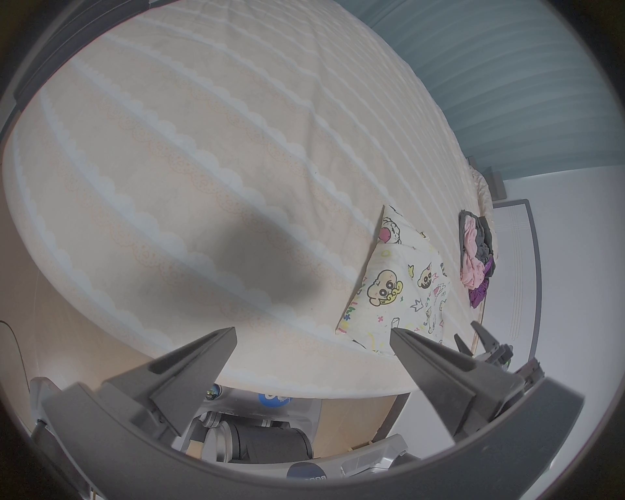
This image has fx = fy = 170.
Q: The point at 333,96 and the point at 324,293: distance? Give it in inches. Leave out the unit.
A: 12.0
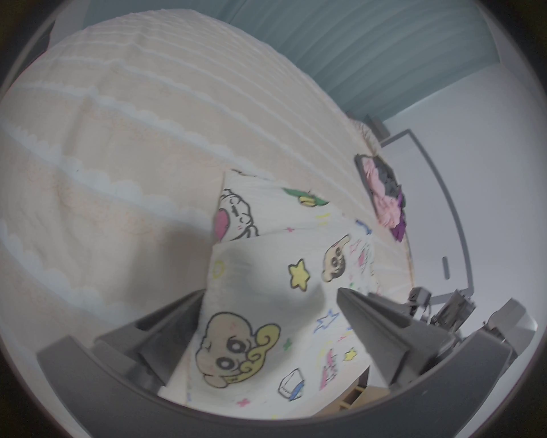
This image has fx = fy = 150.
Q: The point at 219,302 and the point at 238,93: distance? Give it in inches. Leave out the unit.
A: 10.9
